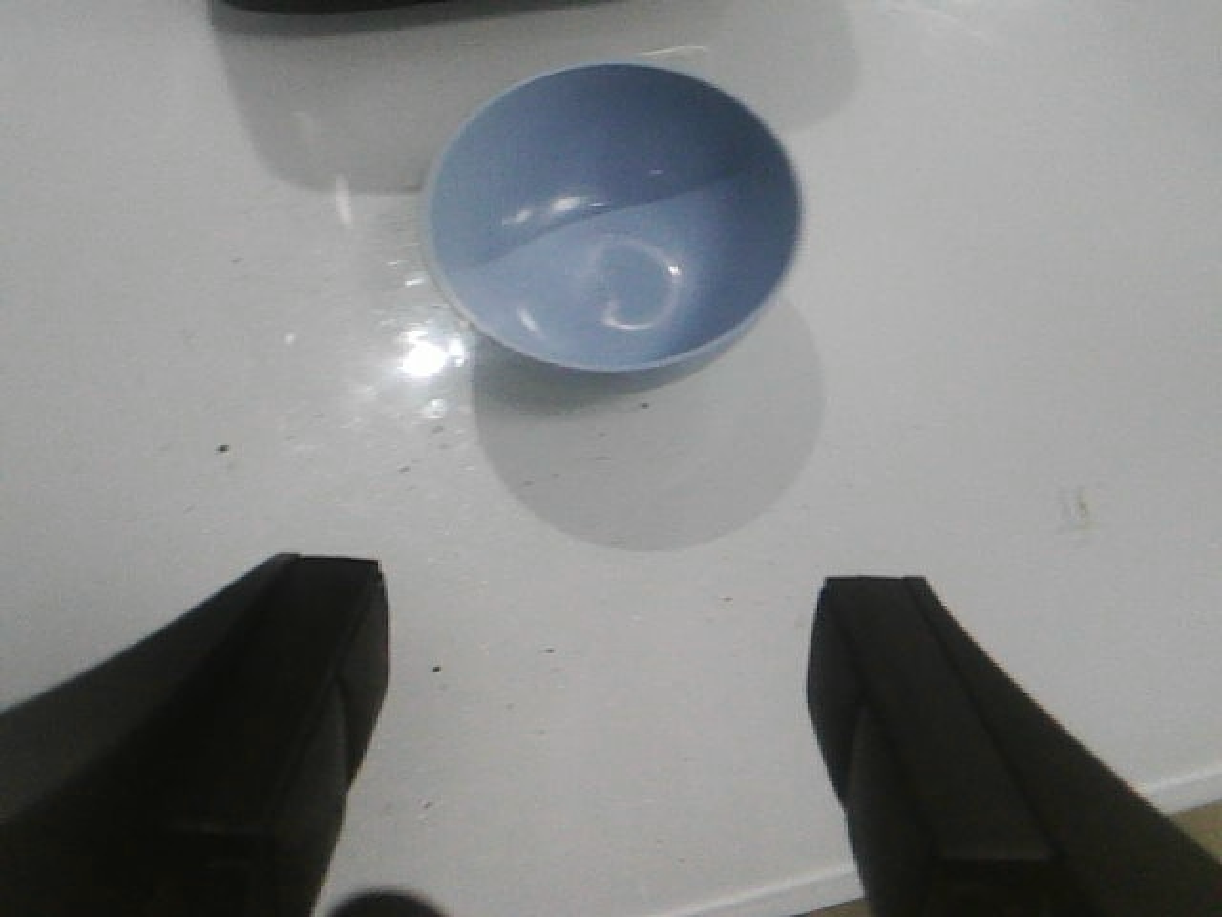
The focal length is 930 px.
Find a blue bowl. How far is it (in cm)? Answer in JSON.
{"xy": [613, 209], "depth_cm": 38.5}
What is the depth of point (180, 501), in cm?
33.9
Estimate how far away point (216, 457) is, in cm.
34.6
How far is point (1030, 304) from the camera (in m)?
0.378
